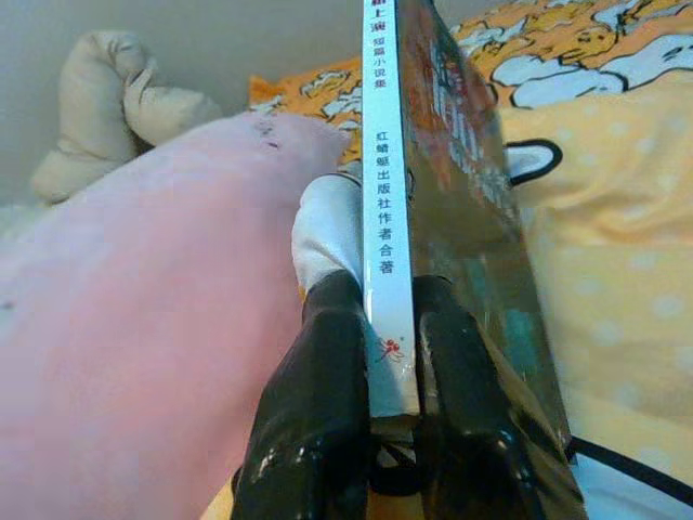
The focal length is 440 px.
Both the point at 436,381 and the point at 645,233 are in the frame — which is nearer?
the point at 436,381

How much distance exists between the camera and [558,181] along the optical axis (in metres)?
0.284

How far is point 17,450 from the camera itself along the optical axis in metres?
0.149

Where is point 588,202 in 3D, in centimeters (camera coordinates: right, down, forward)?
(14.5, -3.8, 26.5)

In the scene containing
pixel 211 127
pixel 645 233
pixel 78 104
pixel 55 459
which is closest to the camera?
pixel 55 459

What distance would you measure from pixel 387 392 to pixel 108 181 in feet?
0.966

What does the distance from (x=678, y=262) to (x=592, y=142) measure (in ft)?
0.346

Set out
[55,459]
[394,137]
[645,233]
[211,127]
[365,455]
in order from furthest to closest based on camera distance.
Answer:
[211,127] > [645,233] > [55,459] > [394,137] > [365,455]

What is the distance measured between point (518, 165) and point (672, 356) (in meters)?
0.163

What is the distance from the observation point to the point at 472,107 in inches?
9.03

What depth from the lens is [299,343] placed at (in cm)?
6.9

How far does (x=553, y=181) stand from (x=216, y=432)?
25.1 centimetres

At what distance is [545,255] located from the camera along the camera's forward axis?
0.837 feet

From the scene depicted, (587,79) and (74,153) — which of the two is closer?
(587,79)

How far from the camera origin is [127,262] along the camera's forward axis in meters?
0.207

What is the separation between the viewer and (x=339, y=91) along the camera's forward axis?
912 mm

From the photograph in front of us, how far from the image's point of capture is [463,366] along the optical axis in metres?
0.064

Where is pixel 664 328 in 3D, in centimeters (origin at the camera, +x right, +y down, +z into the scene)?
(14.8, 3.0, 20.4)

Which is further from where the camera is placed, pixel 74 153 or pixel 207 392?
pixel 74 153

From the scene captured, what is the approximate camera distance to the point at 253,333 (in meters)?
0.183

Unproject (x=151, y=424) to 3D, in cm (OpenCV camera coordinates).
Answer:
(-7.1, 5.7, 15.5)

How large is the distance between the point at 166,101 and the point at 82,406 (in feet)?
3.334

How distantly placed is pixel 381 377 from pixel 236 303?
12.9 centimetres
